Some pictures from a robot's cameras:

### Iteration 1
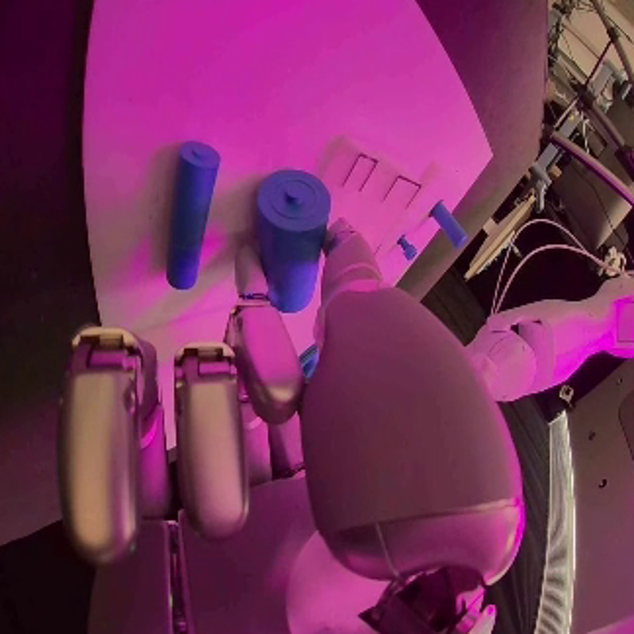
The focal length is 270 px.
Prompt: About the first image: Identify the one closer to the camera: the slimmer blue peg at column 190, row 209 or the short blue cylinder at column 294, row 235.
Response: the slimmer blue peg

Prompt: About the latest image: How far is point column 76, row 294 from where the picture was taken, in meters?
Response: 0.084 m


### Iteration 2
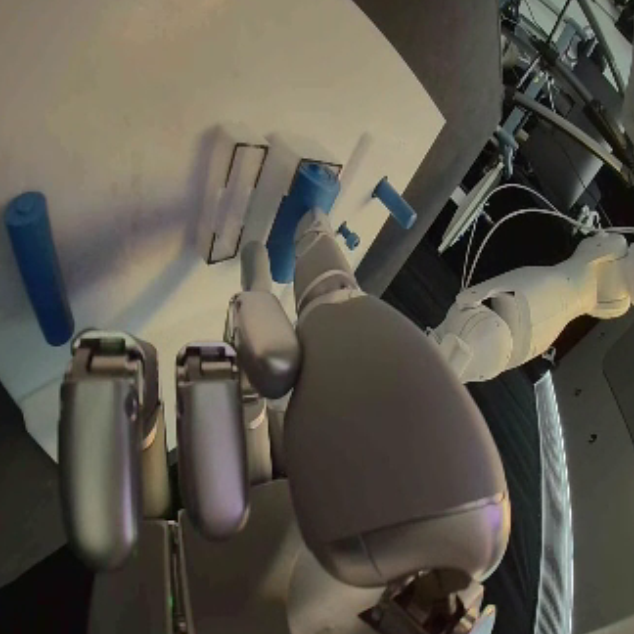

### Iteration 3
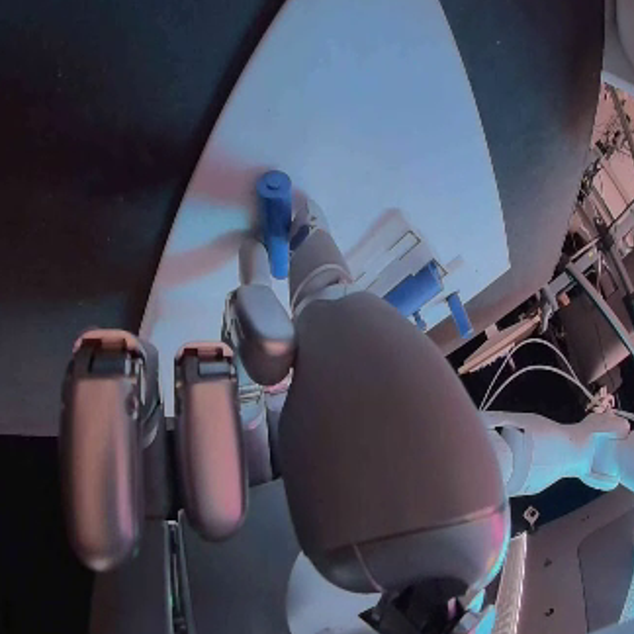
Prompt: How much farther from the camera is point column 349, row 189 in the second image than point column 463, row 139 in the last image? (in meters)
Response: 0.084 m

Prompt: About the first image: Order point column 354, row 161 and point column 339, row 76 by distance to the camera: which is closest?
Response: point column 339, row 76

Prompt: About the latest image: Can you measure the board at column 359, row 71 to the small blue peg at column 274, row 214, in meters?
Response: 0.058 m

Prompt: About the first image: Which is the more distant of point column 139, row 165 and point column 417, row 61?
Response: point column 417, row 61

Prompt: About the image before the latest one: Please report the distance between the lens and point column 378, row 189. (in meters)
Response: 0.228 m

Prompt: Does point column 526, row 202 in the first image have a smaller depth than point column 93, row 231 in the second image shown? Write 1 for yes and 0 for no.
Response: 0

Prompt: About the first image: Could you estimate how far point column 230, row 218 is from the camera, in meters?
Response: 0.115 m

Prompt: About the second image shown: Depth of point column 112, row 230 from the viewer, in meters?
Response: 0.084 m

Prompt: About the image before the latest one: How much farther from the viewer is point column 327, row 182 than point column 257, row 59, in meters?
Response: 0.044 m

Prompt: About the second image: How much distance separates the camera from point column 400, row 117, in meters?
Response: 0.190 m

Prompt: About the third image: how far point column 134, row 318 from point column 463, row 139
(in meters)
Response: 0.212 m

